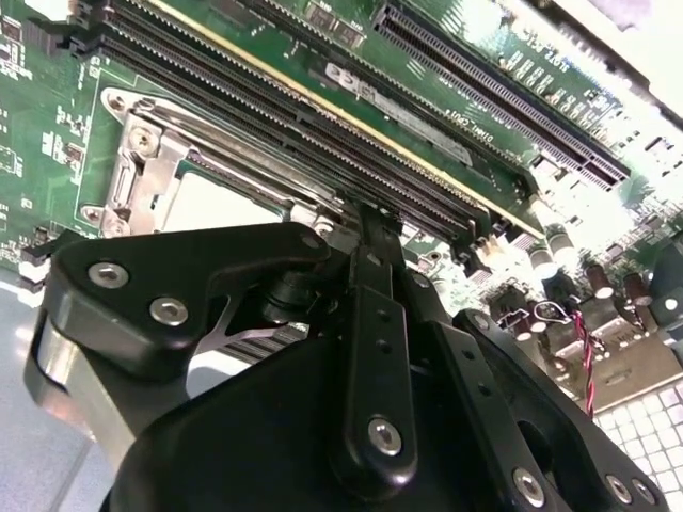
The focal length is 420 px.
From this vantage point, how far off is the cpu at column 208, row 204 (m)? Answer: Looks like 0.15 metres.
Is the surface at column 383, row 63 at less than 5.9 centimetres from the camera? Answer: no
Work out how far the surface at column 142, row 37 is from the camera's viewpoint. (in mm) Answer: Around 118 millimetres.
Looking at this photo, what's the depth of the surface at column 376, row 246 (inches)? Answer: Maybe 5 inches.
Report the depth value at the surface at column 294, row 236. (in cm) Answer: About 11 centimetres from the camera.
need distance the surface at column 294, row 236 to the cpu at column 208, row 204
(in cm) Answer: Somewhere around 6 centimetres.
